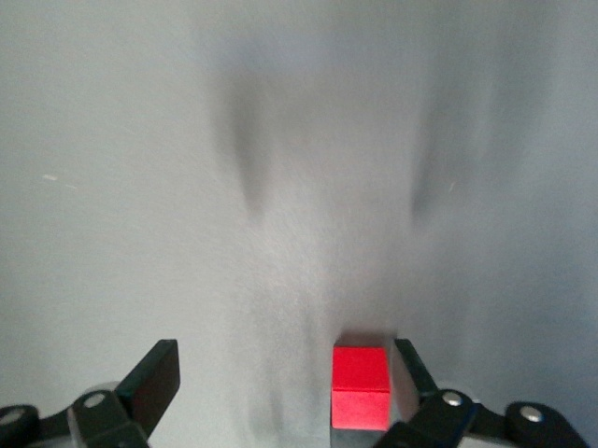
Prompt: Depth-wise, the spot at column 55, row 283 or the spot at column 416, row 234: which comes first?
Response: The spot at column 416, row 234

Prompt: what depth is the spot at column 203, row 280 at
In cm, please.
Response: 22.9 centimetres

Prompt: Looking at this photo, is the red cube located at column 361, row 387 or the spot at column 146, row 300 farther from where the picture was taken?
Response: The spot at column 146, row 300

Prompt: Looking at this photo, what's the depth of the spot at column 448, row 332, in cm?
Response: 23.0 centimetres

